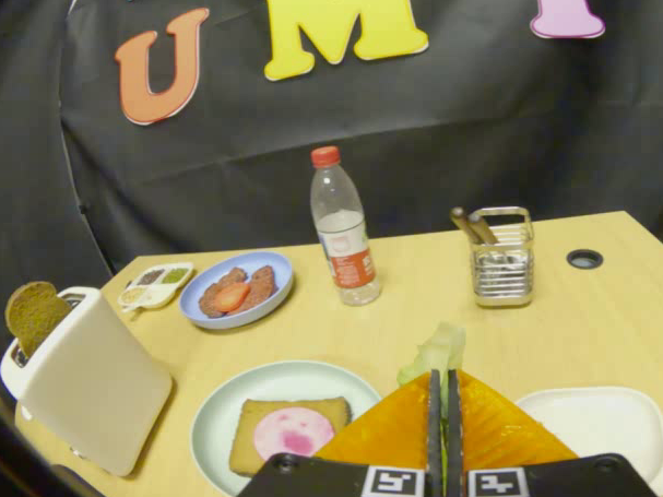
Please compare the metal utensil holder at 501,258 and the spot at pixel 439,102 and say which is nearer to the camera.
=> The nearer one is the metal utensil holder at 501,258.
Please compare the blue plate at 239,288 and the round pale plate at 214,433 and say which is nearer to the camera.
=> The nearer one is the round pale plate.
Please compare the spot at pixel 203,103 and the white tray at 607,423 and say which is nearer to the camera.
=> The nearer one is the white tray at 607,423.
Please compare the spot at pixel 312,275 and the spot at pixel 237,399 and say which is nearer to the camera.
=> The nearer one is the spot at pixel 237,399.
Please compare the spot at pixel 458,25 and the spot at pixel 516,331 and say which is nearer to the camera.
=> The nearer one is the spot at pixel 516,331.
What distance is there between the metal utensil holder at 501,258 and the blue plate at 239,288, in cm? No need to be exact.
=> They're about 39 centimetres apart.
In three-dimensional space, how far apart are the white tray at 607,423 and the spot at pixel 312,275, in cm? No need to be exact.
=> It's about 50 centimetres.
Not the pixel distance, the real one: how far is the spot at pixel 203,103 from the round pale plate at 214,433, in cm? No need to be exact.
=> roughly 76 centimetres
